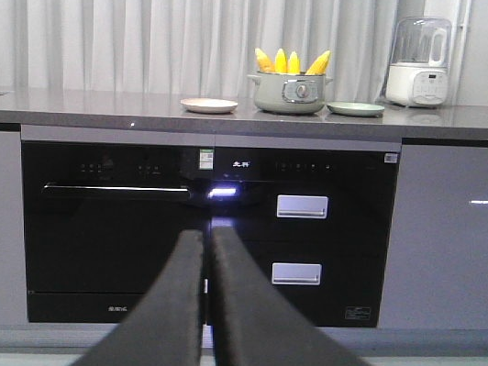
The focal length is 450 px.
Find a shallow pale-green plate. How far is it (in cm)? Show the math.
Pixel: (355, 110)
Edges: (328, 109), (383, 109)
Apparent size = 383 - 328 = 55 px
Physical size ≈ 17.6 cm
Distance from the camera = focal length · physical size / apparent size = 450 · 17.6 / 55 = 144.0 cm
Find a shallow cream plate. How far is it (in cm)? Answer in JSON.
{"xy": [209, 106], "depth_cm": 142.3}
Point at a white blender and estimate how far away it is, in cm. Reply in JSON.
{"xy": [416, 64], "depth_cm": 181.4}
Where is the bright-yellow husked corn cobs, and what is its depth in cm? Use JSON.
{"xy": [293, 62], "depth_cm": 161.9}
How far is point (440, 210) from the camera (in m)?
1.466
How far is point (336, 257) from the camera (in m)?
1.493
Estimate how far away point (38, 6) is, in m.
1.876
